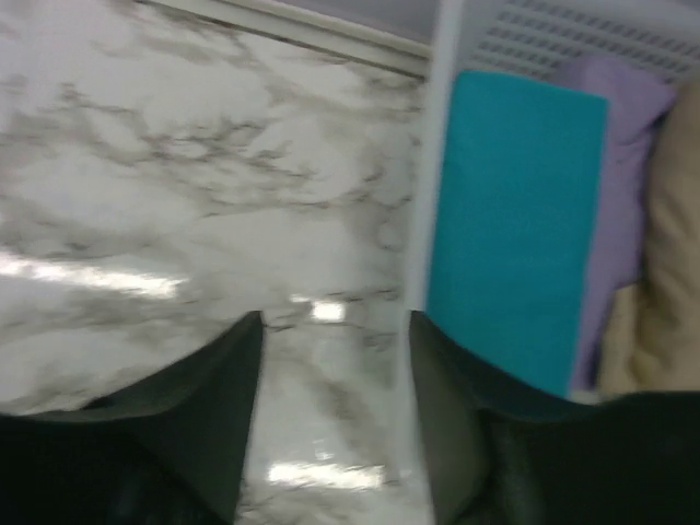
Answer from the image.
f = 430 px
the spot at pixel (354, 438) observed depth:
34.2 centimetres
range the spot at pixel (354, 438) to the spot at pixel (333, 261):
14.2 centimetres
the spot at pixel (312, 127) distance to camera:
35.3 centimetres
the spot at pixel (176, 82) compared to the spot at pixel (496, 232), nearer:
the spot at pixel (496, 232)
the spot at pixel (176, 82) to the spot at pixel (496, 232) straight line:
26.8 centimetres
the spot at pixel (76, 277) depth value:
31.2 centimetres
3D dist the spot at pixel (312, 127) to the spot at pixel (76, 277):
21.3 centimetres
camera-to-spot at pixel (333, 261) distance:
34.8 centimetres
